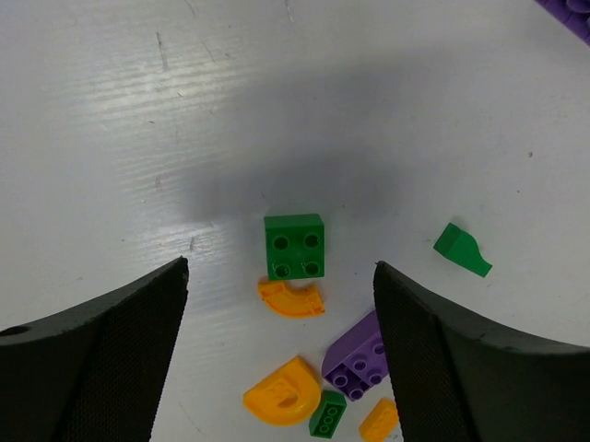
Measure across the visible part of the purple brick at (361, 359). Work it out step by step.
Real size ≈ 3.7 cm
Edges: (342, 336), (380, 381)
Size in the image = sqrt((380 - 342)^2 + (381 - 336)^2) = 59 px
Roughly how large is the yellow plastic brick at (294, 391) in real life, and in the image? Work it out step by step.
Real size ≈ 4.9 cm
Edges: (258, 418), (315, 377)
Size in the image = sqrt((315 - 258)^2 + (418 - 377)^2) = 70 px
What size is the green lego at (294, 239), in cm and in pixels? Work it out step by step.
Real size ≈ 3.5 cm
Edges: (293, 216), (297, 278)
Size in the image = sqrt((297 - 293)^2 + (278 - 216)^2) = 62 px
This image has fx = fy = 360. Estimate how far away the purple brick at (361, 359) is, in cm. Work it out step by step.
Distance = focal length * real size / size in the image = 360 * 3.7 / 59 = 22.6 cm
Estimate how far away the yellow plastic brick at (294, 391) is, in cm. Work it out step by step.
Distance = focal length * real size / size in the image = 360 * 4.9 / 70 = 25.2 cm
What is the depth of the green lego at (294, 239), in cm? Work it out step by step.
Distance = focal length * real size / size in the image = 360 * 3.5 / 62 = 20.3 cm
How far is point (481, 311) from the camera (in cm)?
24.5
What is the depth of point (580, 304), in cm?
25.2
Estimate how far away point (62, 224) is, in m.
0.195
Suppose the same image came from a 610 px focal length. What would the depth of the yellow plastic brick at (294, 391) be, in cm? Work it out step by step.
Distance = focal length * real size / size in the image = 610 * 4.9 / 70 = 42.7 cm
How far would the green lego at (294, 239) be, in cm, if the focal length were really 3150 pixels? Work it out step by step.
Distance = focal length * real size / size in the image = 3150 * 3.5 / 62 = 177.8 cm
